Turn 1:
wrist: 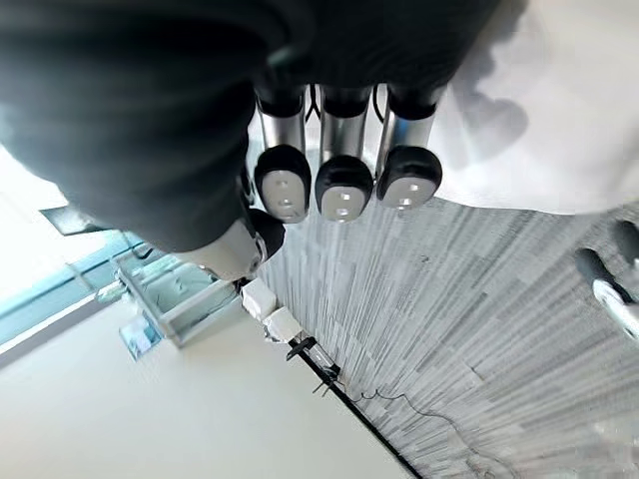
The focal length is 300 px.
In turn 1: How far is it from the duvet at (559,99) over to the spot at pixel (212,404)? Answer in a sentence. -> Going straight from the duvet at (559,99) to the spot at pixel (212,404) covers 2432 millimeters.
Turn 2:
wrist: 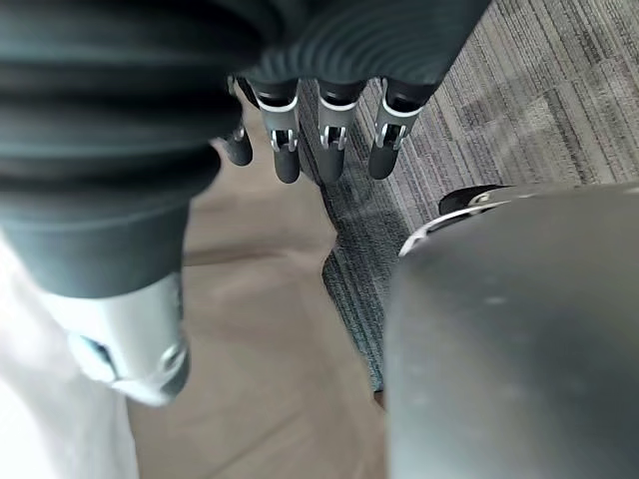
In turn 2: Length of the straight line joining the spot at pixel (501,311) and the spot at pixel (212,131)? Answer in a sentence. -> The distance of the spot at pixel (501,311) from the spot at pixel (212,131) is about 102 millimeters.
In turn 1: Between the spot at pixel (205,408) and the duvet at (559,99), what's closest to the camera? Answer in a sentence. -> Looking at the spot at pixel (205,408) and the duvet at (559,99), what sits nearer the lens is the duvet at (559,99).
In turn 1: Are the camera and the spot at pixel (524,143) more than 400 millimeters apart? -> no
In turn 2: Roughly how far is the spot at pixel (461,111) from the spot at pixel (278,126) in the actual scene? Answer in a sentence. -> As the crow flies, the spot at pixel (461,111) to the spot at pixel (278,126) is 515 millimeters.
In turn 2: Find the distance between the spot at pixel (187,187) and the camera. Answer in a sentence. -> The spot at pixel (187,187) is at a depth of 61 millimeters.
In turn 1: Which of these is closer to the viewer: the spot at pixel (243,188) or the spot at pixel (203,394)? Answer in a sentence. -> Comparing the spot at pixel (243,188) with the spot at pixel (203,394), the nearer to the camera is the spot at pixel (243,188).
